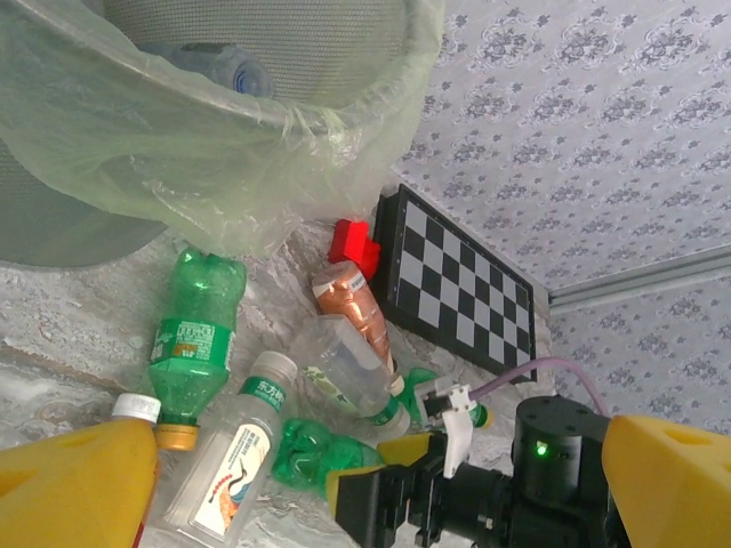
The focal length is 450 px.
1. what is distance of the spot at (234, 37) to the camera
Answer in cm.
32.5
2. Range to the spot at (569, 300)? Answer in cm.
98.3
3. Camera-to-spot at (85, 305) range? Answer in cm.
34.7
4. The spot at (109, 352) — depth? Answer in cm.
35.0
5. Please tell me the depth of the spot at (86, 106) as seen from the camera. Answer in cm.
12.8
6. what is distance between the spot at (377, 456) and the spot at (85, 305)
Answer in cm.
29.7
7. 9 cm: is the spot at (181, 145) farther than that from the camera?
yep
